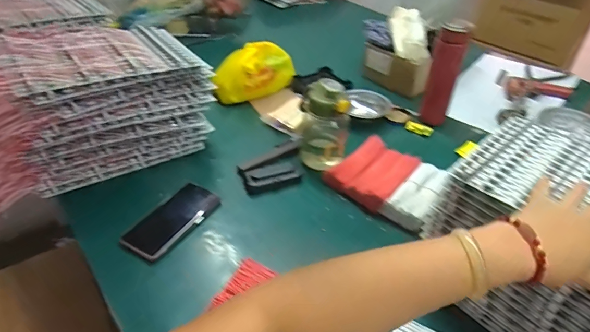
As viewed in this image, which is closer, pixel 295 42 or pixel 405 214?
pixel 405 214

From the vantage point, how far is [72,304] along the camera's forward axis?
0.76 metres

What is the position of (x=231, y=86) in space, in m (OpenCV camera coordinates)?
(-0.148, -0.183, 0.905)

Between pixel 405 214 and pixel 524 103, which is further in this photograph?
pixel 524 103

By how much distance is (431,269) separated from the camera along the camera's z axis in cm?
31.5

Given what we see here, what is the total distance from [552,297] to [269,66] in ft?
2.30

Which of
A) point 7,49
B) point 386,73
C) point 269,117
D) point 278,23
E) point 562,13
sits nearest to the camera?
point 7,49

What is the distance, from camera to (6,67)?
60.0 cm

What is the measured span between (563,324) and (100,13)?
126.3 cm

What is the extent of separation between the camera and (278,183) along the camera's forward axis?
0.72 m

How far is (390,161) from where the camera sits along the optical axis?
0.75 meters

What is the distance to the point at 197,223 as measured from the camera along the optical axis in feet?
2.10

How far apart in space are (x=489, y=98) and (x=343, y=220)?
672mm

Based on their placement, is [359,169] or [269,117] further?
[269,117]

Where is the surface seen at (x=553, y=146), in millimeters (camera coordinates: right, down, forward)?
(342, -25, 518)

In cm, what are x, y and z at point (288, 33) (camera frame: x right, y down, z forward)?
(-2.6, -52.2, 154.1)

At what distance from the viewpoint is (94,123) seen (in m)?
0.65

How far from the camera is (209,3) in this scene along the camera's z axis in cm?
112.7

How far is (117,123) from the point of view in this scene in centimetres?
67.7

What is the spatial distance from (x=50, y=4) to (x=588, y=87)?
1.43 metres

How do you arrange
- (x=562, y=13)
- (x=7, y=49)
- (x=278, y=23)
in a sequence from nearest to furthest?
(x=7, y=49)
(x=278, y=23)
(x=562, y=13)

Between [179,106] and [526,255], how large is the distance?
60.4cm

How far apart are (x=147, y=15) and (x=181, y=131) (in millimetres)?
545
